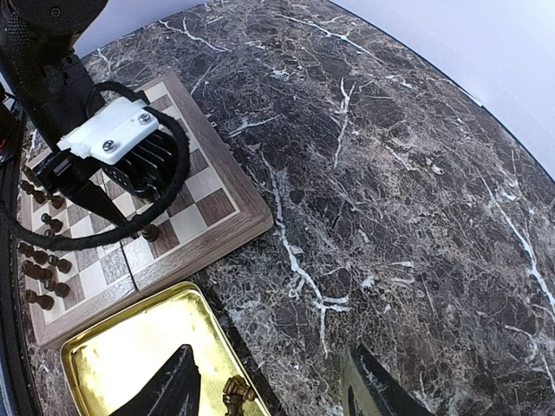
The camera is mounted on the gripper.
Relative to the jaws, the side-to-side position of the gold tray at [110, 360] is 15.5 centimeters left.
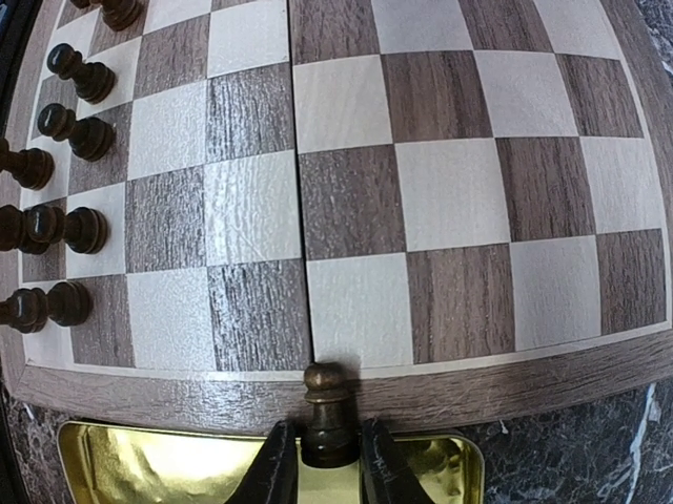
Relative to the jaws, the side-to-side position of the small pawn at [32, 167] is 11.2 centimeters left.
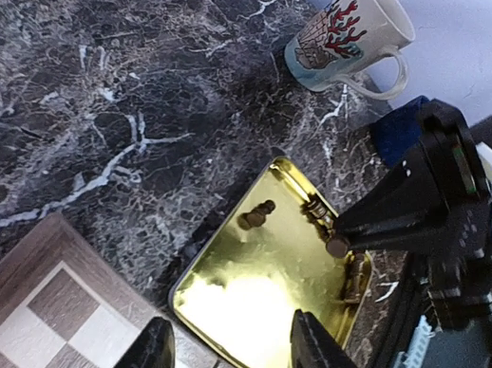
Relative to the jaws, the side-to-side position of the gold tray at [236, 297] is 0.6 centimeters right.
